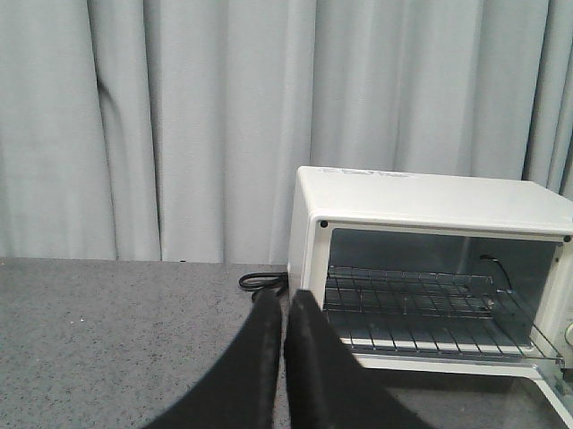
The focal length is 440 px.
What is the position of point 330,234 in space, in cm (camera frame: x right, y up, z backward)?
(4.6, -4.3, -46.6)

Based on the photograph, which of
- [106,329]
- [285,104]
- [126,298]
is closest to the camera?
[106,329]

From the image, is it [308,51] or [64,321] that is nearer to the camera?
[64,321]

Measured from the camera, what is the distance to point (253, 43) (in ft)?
2.18

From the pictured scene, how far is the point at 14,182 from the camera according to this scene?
710 mm

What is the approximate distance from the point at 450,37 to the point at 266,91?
0.961 ft

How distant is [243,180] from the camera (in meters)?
0.73

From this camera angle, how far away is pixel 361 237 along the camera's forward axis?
0.70 m

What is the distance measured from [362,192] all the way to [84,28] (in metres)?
0.47

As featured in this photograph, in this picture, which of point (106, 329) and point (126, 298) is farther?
point (126, 298)

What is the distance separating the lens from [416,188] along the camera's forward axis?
0.57 metres

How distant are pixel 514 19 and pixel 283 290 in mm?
553

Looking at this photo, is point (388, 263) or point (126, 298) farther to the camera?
point (388, 263)

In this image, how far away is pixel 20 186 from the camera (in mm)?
712

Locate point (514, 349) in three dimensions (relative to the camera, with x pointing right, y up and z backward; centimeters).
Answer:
(27.0, -18.4, -52.6)

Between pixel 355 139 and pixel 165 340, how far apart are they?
1.358 ft

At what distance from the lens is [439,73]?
692mm

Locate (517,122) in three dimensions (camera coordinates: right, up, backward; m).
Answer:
(0.386, 0.120, -0.740)

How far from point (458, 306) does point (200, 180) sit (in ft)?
1.43

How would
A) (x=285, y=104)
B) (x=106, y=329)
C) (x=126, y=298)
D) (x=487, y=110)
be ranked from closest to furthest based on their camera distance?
1. (x=106, y=329)
2. (x=126, y=298)
3. (x=285, y=104)
4. (x=487, y=110)

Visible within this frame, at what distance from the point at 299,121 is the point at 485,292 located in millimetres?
374

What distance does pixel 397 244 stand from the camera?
0.70 meters

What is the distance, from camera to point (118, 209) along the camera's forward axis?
736 mm
